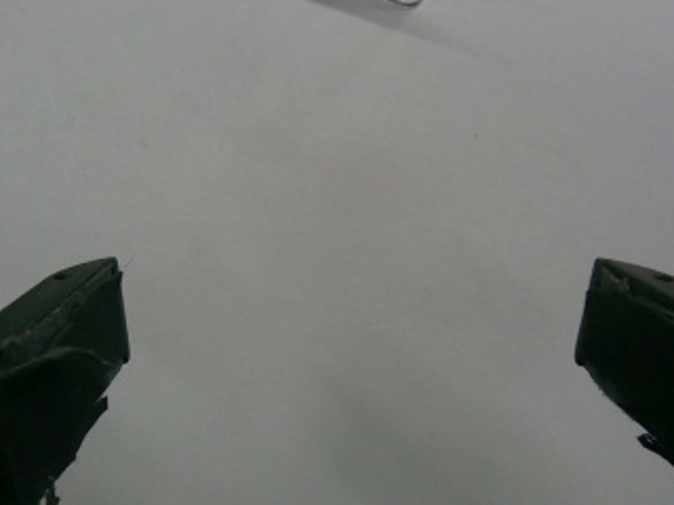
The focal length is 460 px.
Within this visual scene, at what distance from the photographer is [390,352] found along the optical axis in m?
0.167

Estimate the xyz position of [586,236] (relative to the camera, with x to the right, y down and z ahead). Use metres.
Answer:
(0.103, -0.007, 0.196)

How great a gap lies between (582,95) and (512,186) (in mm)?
73

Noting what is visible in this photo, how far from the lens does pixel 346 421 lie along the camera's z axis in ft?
0.508

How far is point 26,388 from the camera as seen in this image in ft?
0.191

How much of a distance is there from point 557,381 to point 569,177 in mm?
94

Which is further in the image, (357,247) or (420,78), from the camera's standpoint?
(420,78)

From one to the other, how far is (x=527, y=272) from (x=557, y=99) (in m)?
0.102

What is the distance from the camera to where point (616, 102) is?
0.235 meters

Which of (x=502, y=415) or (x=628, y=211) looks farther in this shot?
(x=628, y=211)

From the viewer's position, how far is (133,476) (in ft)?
0.467

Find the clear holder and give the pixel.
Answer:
[411,1]

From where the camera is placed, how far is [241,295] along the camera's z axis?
0.571 feet

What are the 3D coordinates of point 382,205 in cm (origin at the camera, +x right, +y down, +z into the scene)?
(1.9, -2.0, 19.8)

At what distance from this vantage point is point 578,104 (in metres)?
0.232

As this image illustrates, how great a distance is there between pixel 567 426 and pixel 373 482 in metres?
0.069

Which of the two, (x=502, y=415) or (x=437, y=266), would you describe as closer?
(x=502, y=415)

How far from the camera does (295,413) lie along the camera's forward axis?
155 mm
